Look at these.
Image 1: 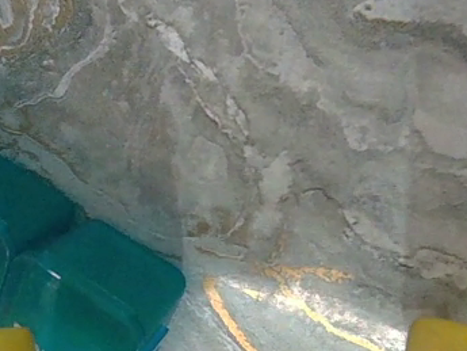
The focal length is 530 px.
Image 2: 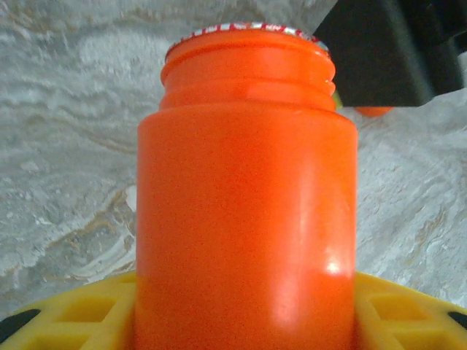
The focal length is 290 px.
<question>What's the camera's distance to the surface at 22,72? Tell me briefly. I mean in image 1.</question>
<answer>The surface at 22,72 sits about 4.4 inches away.</answer>
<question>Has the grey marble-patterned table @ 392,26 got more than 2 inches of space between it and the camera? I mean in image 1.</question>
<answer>Yes</answer>
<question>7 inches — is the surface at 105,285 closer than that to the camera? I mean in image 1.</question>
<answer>Yes</answer>
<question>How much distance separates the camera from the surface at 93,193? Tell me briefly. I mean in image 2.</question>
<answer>Somewhere near 8.1 inches.</answer>
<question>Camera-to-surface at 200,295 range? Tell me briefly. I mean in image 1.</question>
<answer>Maybe 4.4 inches.</answer>
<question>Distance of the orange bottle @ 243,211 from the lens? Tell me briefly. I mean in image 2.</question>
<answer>Around 2.0 inches.</answer>
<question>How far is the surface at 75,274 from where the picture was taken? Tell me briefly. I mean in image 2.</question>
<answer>Roughly 7.6 inches.</answer>
